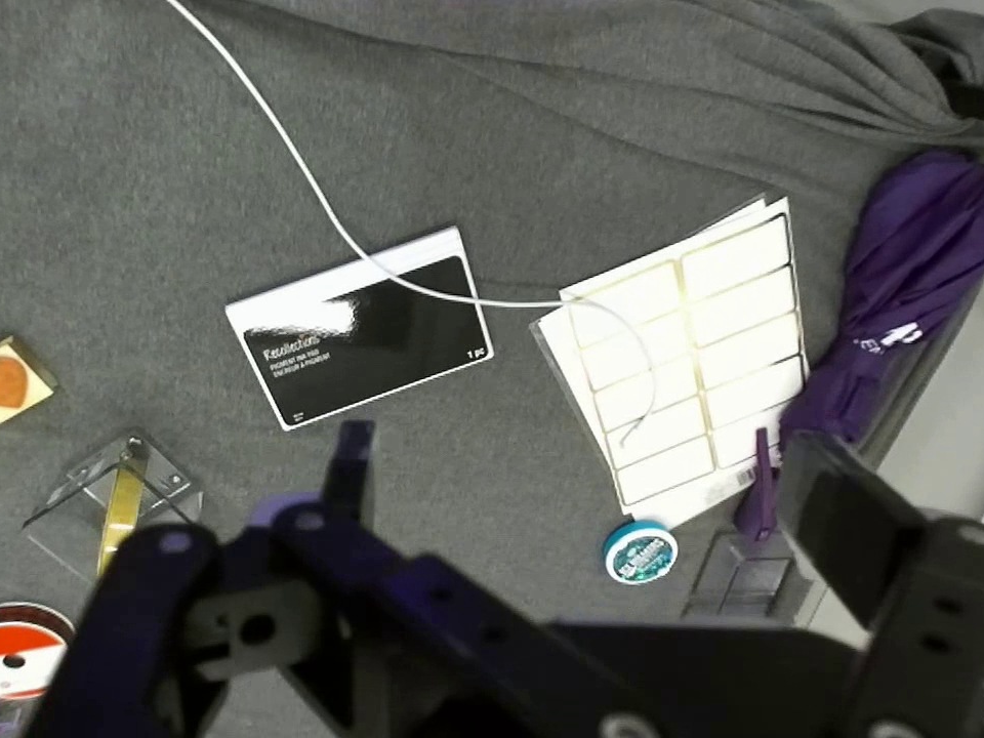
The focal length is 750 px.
(1) How far do you reckon the white grid sheets at pixel column 693, row 359 is from the purple umbrella at pixel column 914, row 265 in centimeters? Tell me briefly.
Solution: Around 19.6 cm.
(2) What's the grasp width for the round teal disc in centimeters? Tell me briefly.
Solution: I'd say 8.4 cm.
(3) Does a 40 cm opening suffice to grasp the white grid sheets across its width?
Solution: Yes.
(4) How far into the scene is the round teal disc, counting from the camera in centimeters? Tell me briefly.
Solution: I'd estimate 80.1 cm.
(5) Could you figure out which of the red-and-white spool and the heart block is farther away? Tell me briefly.
Solution: Farther: the red-and-white spool
